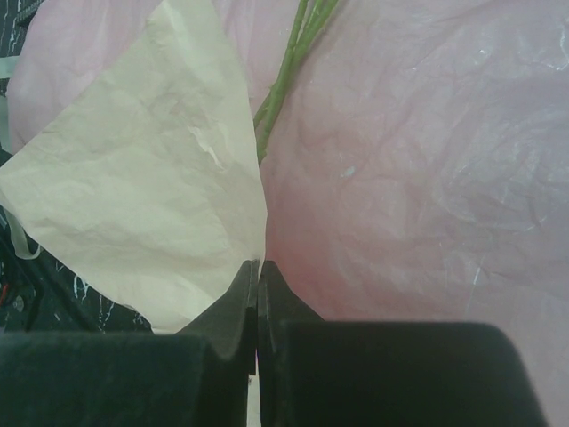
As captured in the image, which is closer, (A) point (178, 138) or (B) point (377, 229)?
(A) point (178, 138)

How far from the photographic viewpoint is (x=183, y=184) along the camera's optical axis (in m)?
0.175

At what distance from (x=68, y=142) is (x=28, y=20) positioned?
0.335 meters

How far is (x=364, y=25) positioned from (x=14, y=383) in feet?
0.734

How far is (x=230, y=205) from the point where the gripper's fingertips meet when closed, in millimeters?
31

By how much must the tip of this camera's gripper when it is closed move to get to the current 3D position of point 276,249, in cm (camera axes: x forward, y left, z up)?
(9.3, -0.4, -0.2)

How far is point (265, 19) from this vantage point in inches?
9.74

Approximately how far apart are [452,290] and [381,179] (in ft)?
0.211

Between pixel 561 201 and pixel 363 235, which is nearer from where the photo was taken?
pixel 561 201

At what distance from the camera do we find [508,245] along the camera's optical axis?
0.173 metres

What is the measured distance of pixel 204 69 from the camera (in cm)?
15.8

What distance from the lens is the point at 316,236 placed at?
0.225m

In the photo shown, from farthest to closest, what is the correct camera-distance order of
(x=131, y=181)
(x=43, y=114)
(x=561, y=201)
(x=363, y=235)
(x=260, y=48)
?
(x=43, y=114), (x=260, y=48), (x=363, y=235), (x=131, y=181), (x=561, y=201)

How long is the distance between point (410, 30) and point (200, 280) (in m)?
0.162

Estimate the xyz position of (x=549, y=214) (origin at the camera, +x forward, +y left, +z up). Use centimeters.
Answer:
(16.6, -11.1, -0.1)

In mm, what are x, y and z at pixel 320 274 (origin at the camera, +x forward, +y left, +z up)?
(224, -20, -35)

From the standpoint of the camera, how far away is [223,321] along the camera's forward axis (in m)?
0.084

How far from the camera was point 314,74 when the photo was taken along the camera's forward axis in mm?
227

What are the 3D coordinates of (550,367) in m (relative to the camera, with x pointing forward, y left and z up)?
(0.165, -0.111, -0.065)

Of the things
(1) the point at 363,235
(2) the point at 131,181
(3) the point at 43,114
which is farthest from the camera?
(3) the point at 43,114

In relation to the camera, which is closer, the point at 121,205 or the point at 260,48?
the point at 121,205

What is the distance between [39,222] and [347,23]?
20.8cm

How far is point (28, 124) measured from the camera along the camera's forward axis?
0.400 metres

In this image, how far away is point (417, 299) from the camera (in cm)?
19.4

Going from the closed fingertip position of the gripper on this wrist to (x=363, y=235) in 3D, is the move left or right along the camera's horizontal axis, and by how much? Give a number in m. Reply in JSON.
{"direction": "right", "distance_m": 0.052}

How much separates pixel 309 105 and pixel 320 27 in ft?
0.144

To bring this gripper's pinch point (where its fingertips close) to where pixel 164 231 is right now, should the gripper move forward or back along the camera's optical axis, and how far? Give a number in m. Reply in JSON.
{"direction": "forward", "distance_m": 0.034}
